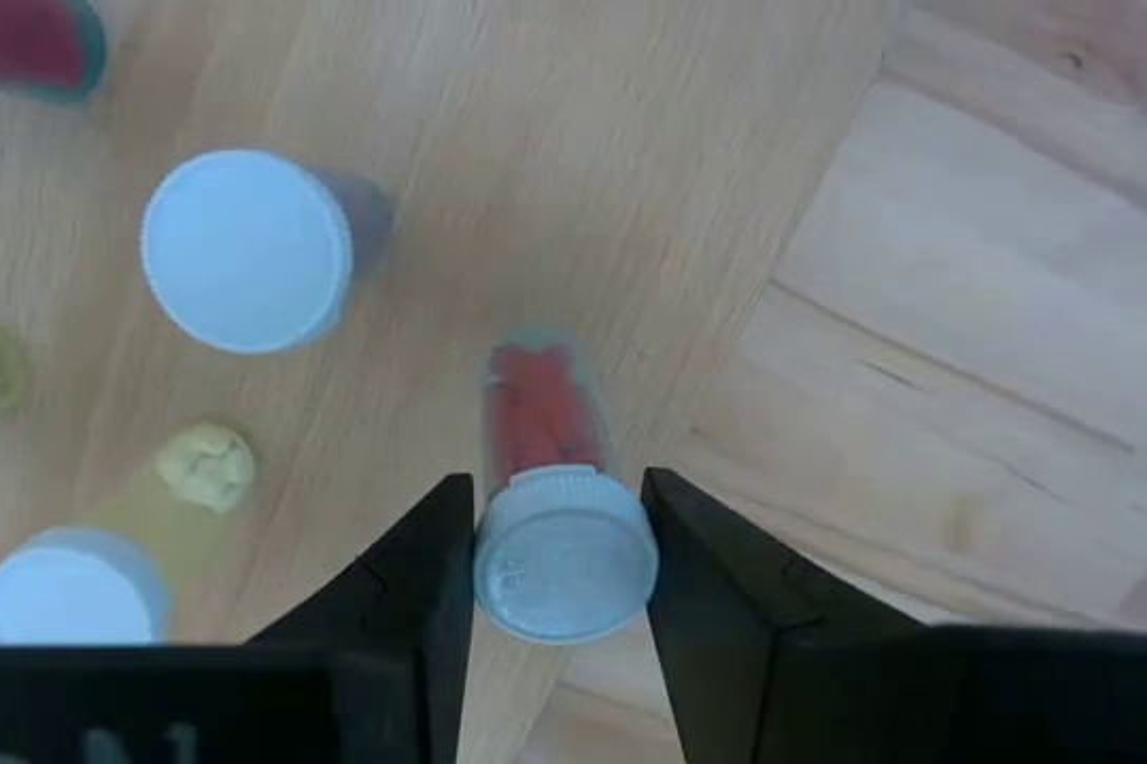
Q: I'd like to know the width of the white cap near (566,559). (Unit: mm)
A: approximately 23 mm
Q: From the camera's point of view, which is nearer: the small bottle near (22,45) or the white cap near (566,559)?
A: the white cap
